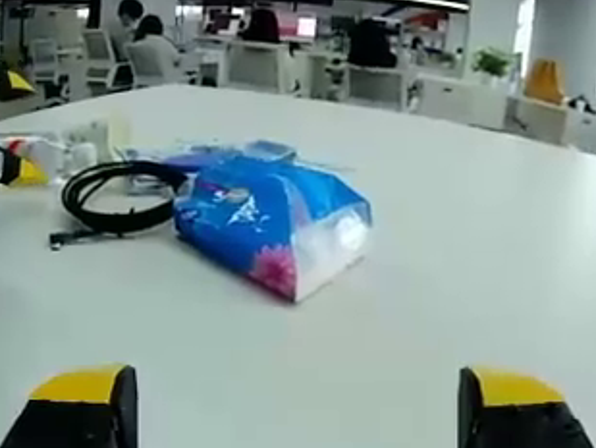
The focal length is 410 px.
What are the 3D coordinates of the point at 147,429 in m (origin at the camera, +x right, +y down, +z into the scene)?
(-0.073, 0.104, 0.176)

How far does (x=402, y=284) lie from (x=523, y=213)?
0.268m

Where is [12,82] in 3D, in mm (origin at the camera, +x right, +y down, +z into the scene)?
(-309, -147, 343)

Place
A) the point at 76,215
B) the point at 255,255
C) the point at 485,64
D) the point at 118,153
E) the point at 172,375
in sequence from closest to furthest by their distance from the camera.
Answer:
the point at 172,375
the point at 255,255
the point at 76,215
the point at 118,153
the point at 485,64

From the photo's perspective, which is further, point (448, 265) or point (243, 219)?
point (448, 265)

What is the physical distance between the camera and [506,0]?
4.444 metres

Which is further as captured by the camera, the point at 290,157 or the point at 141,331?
the point at 290,157

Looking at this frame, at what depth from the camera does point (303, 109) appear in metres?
0.995

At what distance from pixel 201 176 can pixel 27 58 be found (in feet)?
19.030

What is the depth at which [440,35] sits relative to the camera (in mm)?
4934

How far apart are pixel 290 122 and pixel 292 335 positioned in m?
0.643

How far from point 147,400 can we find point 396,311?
0.179 m

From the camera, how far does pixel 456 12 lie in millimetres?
4786

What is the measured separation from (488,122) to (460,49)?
2222mm

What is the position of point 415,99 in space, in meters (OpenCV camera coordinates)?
(1.052, -1.088, 3.403)

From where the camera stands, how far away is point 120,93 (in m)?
1.069

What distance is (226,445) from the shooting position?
0.576ft

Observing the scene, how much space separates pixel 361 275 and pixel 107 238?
0.223 meters

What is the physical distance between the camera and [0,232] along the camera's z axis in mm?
316

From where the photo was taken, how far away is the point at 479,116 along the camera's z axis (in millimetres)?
3325

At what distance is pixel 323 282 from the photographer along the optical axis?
306 millimetres

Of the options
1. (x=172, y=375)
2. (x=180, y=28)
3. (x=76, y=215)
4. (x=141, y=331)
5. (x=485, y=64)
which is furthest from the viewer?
(x=180, y=28)

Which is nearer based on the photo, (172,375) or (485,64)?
(172,375)
